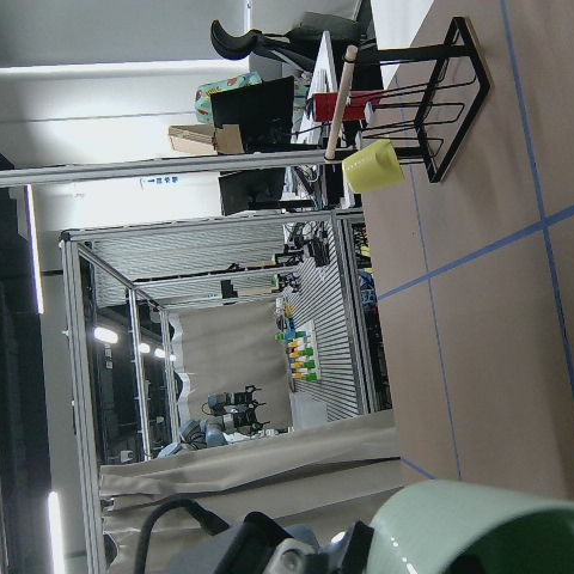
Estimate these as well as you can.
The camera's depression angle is 5°.
